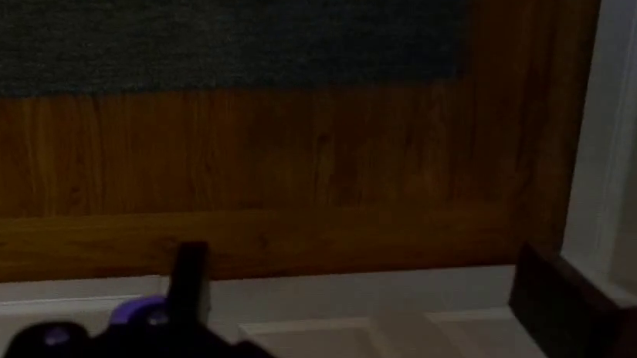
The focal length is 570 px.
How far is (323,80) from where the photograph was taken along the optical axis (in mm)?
1175

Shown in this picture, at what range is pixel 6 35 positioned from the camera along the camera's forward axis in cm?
102.0

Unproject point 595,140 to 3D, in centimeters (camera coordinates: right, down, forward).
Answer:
(59.6, -7.9, 130.9)

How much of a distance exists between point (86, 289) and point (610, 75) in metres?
1.180

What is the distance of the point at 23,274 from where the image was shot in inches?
44.67

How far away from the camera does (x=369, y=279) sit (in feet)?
4.122

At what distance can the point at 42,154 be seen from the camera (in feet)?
3.574

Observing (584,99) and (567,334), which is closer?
(567,334)

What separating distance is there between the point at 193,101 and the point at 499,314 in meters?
0.729

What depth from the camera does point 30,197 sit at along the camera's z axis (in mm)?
1104

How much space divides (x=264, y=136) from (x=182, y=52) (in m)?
0.235

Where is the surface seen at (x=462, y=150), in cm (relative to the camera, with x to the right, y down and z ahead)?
(31.0, -5.9, 128.8)

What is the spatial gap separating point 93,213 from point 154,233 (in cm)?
13.3

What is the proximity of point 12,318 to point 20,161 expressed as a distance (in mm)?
310

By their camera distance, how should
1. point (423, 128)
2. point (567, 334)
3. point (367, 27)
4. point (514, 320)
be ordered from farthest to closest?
point (423, 128), point (367, 27), point (514, 320), point (567, 334)

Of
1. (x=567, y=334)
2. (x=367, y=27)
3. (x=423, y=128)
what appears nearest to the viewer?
(x=567, y=334)

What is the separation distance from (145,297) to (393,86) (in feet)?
2.157

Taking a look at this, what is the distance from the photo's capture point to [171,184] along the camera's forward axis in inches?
45.82

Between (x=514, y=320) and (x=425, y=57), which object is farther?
(x=425, y=57)

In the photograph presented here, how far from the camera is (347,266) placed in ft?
4.241

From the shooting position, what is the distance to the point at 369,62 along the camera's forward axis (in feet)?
3.895

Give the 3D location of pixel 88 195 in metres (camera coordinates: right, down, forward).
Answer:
(-0.475, 0.033, 1.130)

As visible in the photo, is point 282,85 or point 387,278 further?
point 387,278
